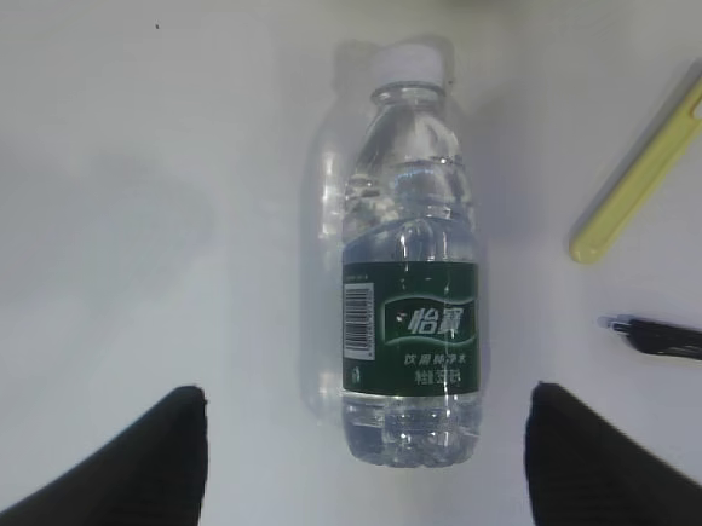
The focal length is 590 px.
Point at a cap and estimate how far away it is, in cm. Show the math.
Pixel: (400, 63)
Opposite edges: (372, 65), (443, 65)
Size in pixels = 443 - 372 = 71 px
Physical size ~ 3.1 cm
Distance from the camera = focal length * physical size / size in pixels = 590 * 3.1 / 71 = 25.8 cm
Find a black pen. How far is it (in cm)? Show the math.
Pixel: (650, 337)
Opposite edges: (672, 356), (678, 326)
Size in pixels = sqrt((678 - 672)**2 + (356 - 326)**2) = 31 px
Physical size ~ 1.5 cm
Distance from the camera = focal length * physical size / size in pixels = 590 * 1.5 / 31 = 28.5 cm
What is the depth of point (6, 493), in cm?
27.3
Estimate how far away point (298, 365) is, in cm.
28.7
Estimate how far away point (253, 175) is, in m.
0.29
